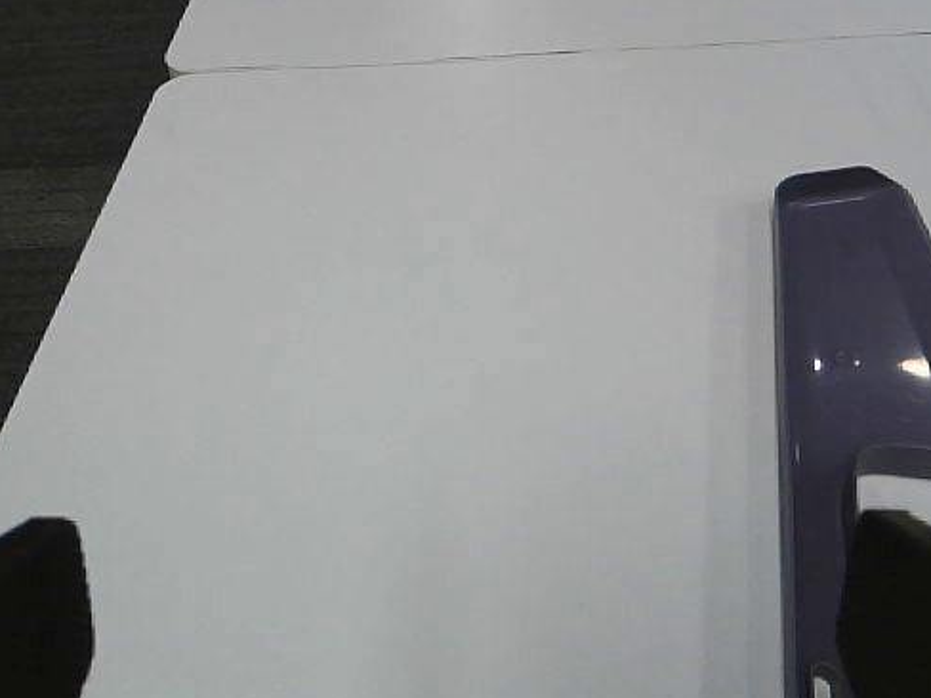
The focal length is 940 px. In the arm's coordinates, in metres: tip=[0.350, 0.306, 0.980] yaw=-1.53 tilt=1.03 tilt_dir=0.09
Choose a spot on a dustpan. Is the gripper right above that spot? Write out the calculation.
Dustpan: at (870, 355)
Spot straight below the gripper: below the picture
Error right in the picture ≈ 0.186 m
Error up in the picture ≈ 0.233 m
Picture right, in the arm's axes = (cos(yaw), sin(yaw)) = (cos(-1.53), sin(-1.53)) = (0.041, -0.999)
Picture up, in the arm's axes = (-sin(yaw), cos(yaw)) = (0.999, 0.041)
Move = error right × picture right + error up × picture up = 0.186 × (0.041, -0.999) + 0.233 × (0.999, 0.041) = (0.240, -0.176) m
New position = tip + move = (0.350, 0.306) + (0.240, -0.176) = (0.590, 0.130) m
Length of the move = √(0.240² + (-0.176)²) = 0.298 m
Lined up (within 0.02 m)? 0.298 ≥ 0.02, so no
